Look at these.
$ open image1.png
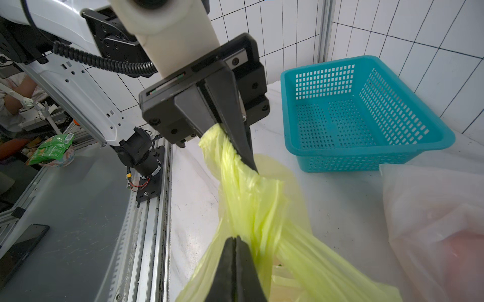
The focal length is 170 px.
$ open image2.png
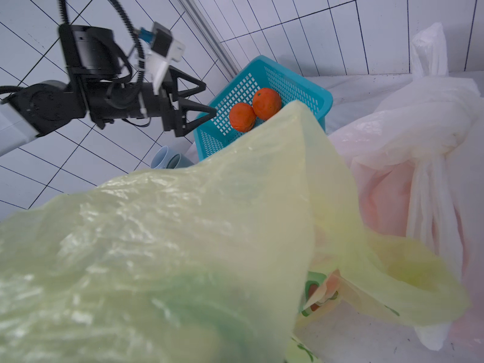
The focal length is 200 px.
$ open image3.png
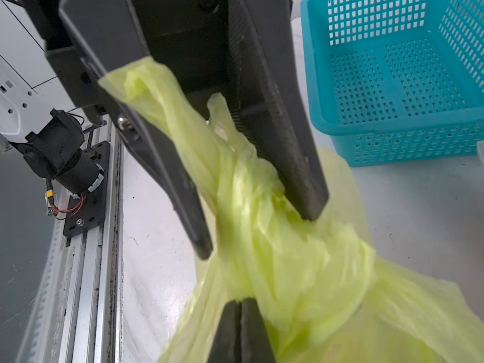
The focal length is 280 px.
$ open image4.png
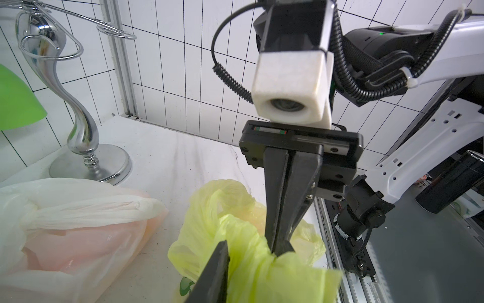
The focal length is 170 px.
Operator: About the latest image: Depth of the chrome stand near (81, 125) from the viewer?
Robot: 345 mm.
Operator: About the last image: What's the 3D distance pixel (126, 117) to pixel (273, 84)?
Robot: 725 mm.
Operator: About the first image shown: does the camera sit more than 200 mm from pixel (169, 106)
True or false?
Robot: False.
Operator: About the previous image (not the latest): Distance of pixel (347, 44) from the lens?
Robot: 529 mm.
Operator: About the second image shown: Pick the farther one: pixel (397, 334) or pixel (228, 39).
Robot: Pixel (228, 39).
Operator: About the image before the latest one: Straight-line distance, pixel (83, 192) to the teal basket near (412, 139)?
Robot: 510 mm.
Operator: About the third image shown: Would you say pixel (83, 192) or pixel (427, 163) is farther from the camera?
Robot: Pixel (83, 192).
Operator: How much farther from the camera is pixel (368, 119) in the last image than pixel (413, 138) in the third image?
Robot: 259 mm.
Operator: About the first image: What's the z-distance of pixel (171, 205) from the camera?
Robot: 446 mm.
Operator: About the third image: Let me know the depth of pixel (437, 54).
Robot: 461 mm.
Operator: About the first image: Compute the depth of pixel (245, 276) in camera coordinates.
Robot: 65 mm.
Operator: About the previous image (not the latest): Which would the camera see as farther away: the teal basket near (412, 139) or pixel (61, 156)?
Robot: Pixel (61, 156).
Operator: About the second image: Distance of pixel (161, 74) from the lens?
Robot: 340 mm.
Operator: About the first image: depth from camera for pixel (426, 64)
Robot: 418 mm.
